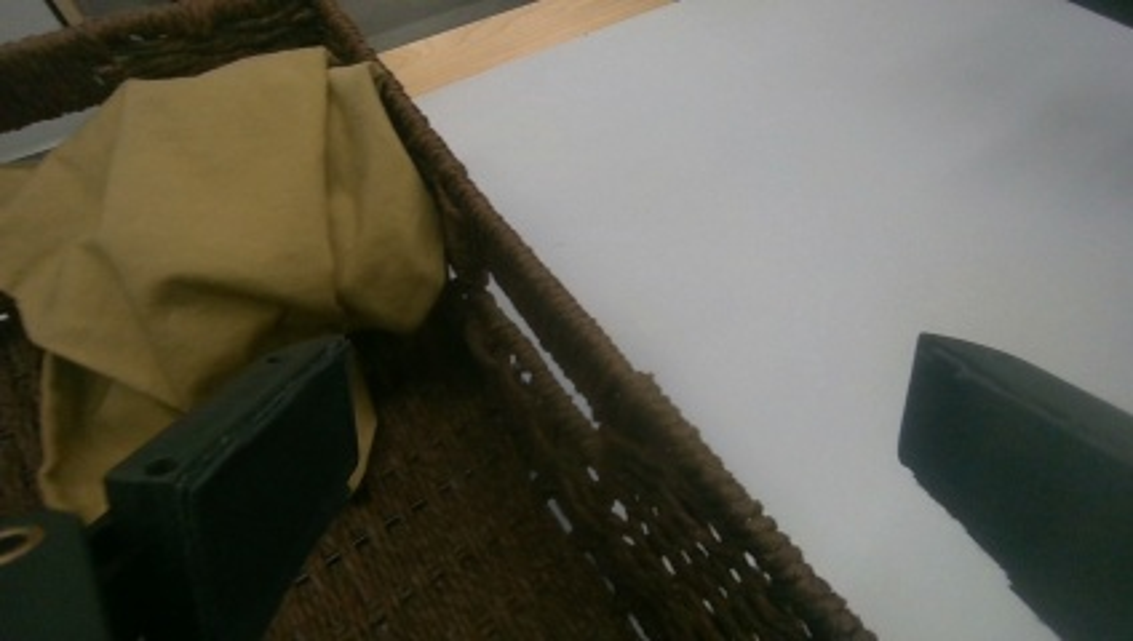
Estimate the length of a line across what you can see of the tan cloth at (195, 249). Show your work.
Physical size ≈ 13.9 cm
Opposite edges: (39, 342), (393, 132)
Size in the image = √((393 - 39)² + (342 - 132)²) = 412 px
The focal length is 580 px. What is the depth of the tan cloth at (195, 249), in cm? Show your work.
Distance from the camera = focal length · physical size / size in the image = 580 · 13.9 / 412 = 19.6 cm
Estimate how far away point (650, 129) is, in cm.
38.7
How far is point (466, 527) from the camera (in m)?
0.231
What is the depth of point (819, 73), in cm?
43.3
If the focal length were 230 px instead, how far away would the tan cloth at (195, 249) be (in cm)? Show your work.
Distance from the camera = focal length · physical size / size in the image = 230 · 13.9 / 412 = 7.8 cm
